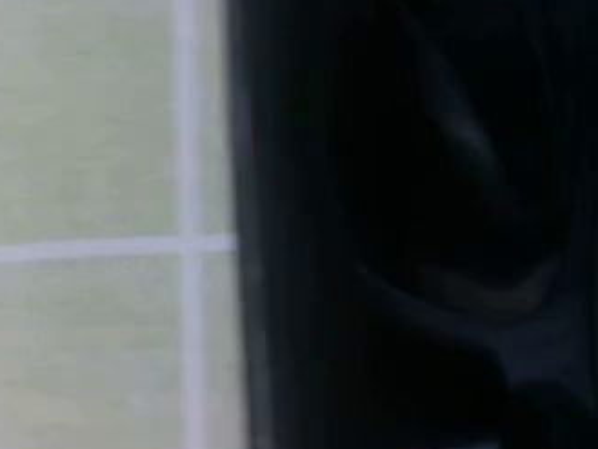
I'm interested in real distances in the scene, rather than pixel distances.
The spot at (129, 20) lies at a distance from the spot at (53, 273) of about 4.1 cm.
The image puts the spot at (119, 140) at a depth of 17.1 cm.
The spot at (129, 20) lies at roughly 16.9 cm from the camera.
The estimated depth of the spot at (68, 389) from the camera is 17.4 cm.
Measured in 3D, the distance from the spot at (2, 46) to the spot at (68, 389) is 5.5 cm.
The z-distance from the camera to the spot at (53, 273) is 17.2 cm.
The spot at (57, 319) has a depth from the camera of 17.3 cm.
